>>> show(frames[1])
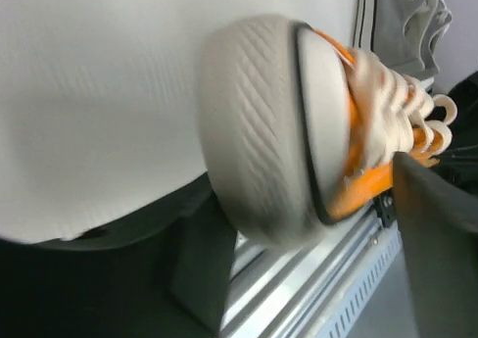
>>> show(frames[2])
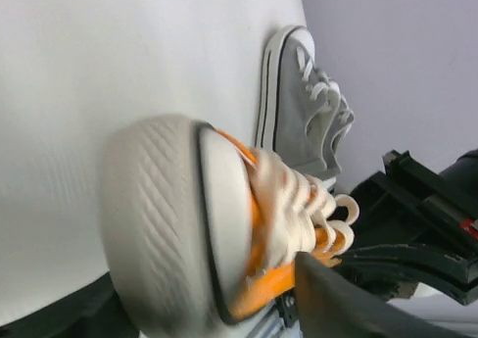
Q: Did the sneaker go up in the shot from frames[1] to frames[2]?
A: No
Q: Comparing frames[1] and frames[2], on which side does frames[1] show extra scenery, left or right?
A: Left
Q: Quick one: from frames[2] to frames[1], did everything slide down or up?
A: Up
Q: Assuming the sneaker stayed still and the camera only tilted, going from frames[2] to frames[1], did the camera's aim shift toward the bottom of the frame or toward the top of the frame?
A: Toward the bottom of the frame
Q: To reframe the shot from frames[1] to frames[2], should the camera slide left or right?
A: Right
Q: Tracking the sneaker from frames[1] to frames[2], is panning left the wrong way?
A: No
